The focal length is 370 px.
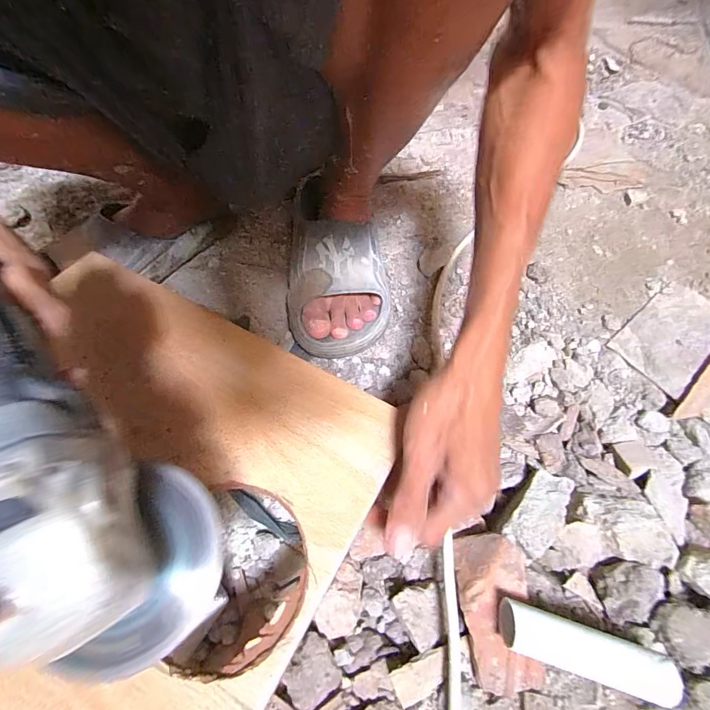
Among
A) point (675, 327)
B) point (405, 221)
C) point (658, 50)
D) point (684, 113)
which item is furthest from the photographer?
point (658, 50)

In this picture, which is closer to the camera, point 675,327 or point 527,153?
point 527,153

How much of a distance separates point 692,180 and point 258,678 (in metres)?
0.866

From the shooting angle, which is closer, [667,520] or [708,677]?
[708,677]

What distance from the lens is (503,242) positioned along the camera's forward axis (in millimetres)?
277

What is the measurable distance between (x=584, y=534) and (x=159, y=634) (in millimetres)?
335

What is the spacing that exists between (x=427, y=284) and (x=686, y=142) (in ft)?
1.936

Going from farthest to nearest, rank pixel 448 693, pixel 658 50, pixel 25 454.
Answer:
pixel 658 50 > pixel 448 693 > pixel 25 454

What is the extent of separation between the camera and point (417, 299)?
487 millimetres

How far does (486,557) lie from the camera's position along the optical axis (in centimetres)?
31.1

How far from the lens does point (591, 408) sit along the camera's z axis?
40.3 cm

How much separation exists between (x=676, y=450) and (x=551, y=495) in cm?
16.2

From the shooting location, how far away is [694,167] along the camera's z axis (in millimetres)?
625

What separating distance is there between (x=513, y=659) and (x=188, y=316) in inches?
16.00

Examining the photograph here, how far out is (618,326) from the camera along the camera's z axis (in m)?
0.463

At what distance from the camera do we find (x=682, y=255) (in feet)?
1.735

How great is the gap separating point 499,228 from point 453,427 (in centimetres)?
15.6

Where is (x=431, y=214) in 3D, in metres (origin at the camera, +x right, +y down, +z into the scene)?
(0.121, -0.222, 0.592)

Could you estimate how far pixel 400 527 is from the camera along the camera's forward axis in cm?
24.4

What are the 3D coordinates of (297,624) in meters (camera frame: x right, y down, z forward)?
(-0.037, 0.173, 0.235)

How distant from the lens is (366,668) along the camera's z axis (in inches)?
11.55

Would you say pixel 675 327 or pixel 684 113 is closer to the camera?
pixel 675 327

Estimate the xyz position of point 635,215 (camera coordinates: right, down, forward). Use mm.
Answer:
(424, -210, 563)
